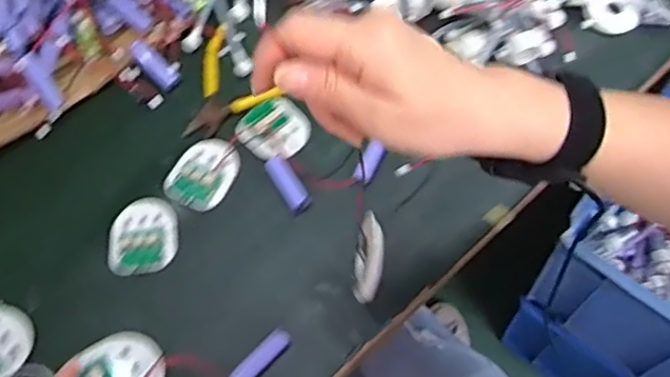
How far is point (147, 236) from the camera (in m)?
0.51
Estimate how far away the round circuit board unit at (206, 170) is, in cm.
53.5
